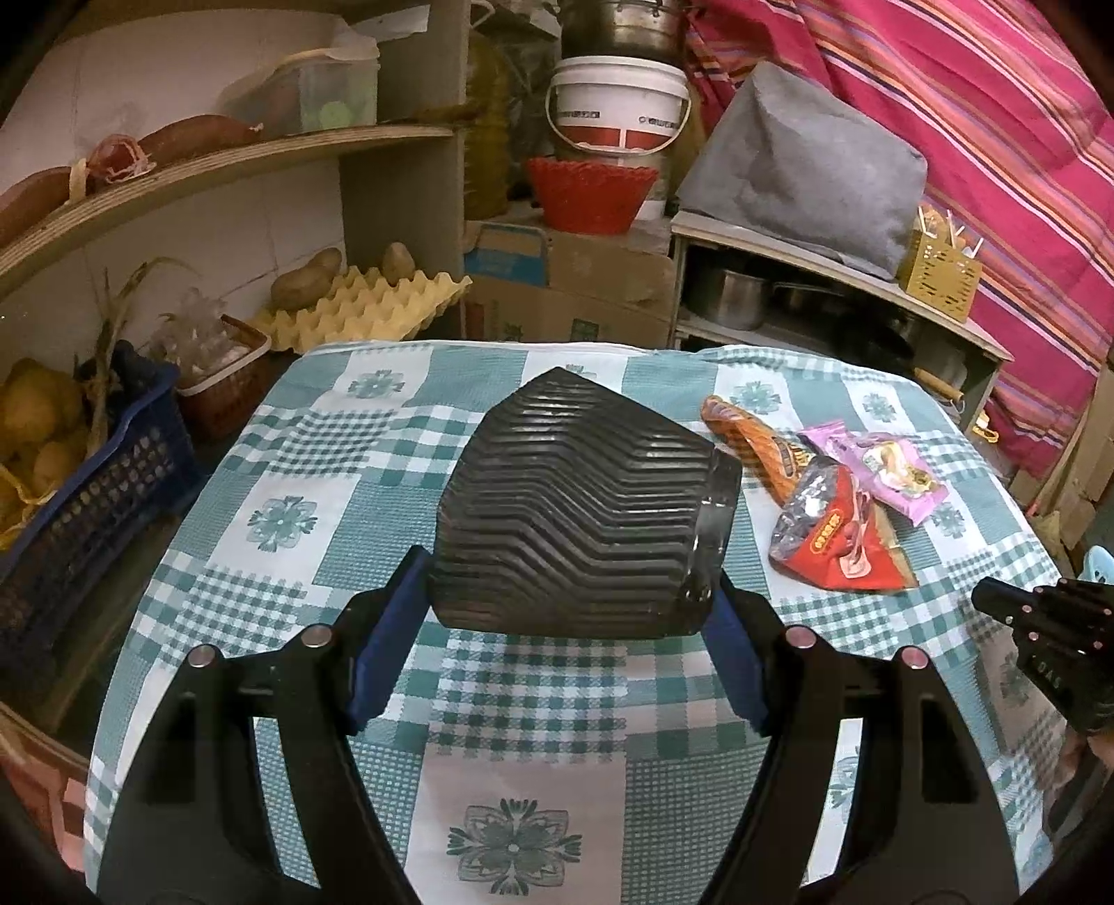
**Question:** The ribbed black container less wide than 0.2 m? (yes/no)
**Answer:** Yes.

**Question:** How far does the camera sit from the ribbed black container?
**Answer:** Approx. 0.102 m.

